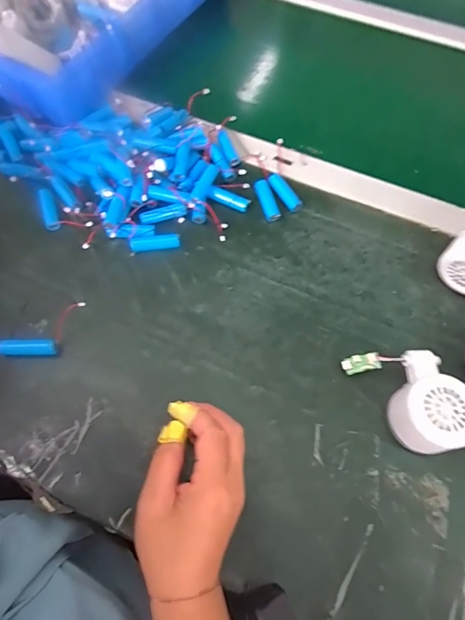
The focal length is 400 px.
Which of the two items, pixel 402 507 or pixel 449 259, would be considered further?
pixel 449 259

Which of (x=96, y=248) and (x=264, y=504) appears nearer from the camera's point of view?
(x=264, y=504)

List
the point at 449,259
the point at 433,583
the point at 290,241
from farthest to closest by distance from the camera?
the point at 290,241 → the point at 449,259 → the point at 433,583

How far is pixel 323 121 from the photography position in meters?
0.770

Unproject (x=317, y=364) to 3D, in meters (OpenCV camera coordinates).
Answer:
(0.081, 0.052, 0.385)

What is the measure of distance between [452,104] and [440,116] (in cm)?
2.5

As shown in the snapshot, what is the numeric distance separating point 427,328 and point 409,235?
4.49 inches

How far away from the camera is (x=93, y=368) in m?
0.384

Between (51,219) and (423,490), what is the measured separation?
0.452 meters

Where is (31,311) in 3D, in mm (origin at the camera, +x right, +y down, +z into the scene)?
(-204, 1, 407)

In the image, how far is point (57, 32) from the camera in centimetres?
50.9

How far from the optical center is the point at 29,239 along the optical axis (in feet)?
1.430

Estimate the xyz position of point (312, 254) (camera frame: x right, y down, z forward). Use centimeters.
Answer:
(8.8, -6.1, 43.9)

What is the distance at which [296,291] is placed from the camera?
1.375 feet

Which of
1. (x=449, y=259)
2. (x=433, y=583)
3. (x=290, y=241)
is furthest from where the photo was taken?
(x=290, y=241)

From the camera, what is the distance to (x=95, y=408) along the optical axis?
0.364 metres

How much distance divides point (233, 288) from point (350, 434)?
0.180 meters

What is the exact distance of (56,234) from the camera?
440mm

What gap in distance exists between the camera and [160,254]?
43.5cm

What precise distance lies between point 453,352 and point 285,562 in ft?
0.806

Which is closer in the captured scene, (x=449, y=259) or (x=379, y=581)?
(x=379, y=581)

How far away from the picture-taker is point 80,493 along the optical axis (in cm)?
33.4

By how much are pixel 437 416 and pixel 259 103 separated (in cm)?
64.9
